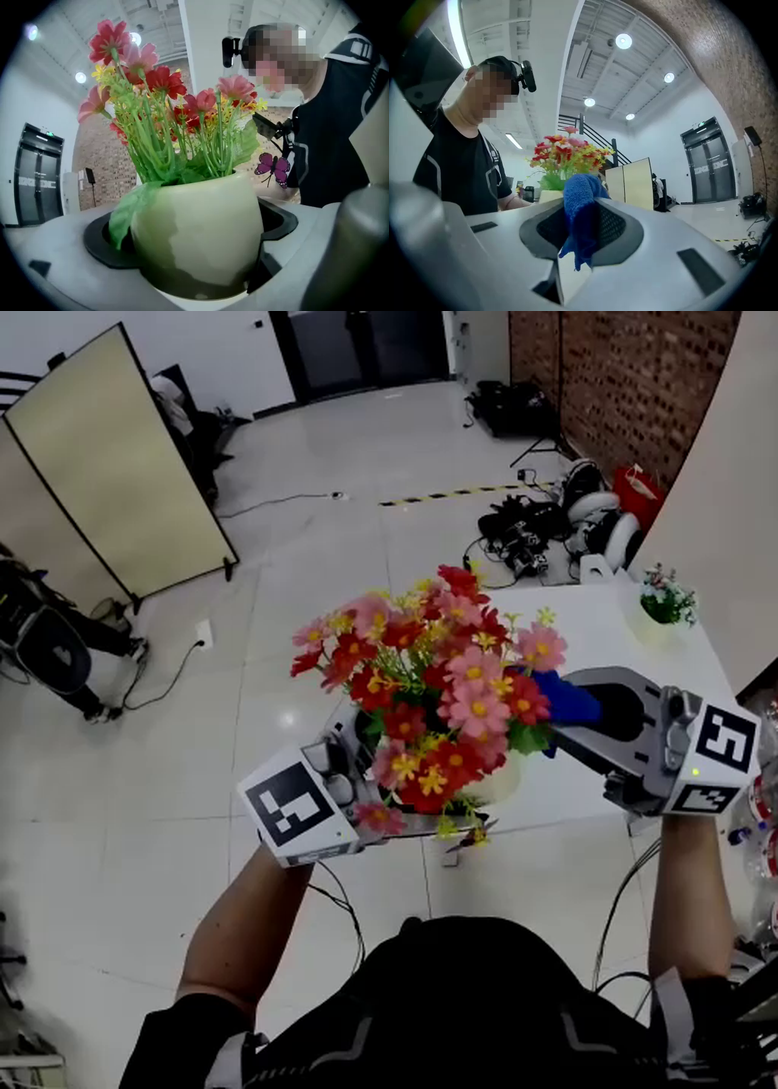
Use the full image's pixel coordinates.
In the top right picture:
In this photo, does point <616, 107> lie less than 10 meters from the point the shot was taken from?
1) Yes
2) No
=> 1)
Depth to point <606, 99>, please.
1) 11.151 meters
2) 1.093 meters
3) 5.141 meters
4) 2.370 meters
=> 3)
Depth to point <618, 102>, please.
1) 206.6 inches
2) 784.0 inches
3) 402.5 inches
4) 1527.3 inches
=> 1)
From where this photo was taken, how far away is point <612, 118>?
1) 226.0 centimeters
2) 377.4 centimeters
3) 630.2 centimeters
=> 3)
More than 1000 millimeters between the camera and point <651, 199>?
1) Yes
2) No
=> 1)
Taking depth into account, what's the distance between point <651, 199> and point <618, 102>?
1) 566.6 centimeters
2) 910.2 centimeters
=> 1)
